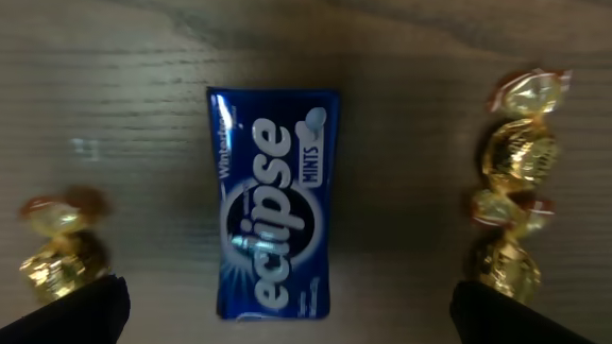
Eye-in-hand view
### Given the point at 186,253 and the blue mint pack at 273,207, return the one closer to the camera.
The blue mint pack at 273,207 is nearer.

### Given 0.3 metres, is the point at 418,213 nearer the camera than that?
Yes

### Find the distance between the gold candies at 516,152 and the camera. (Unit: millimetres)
Around 118 millimetres.

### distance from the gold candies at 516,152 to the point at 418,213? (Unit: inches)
~1.5 inches

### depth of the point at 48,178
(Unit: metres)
Looks like 0.118 metres.

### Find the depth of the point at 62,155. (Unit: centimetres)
Depth: 11.7 centimetres.

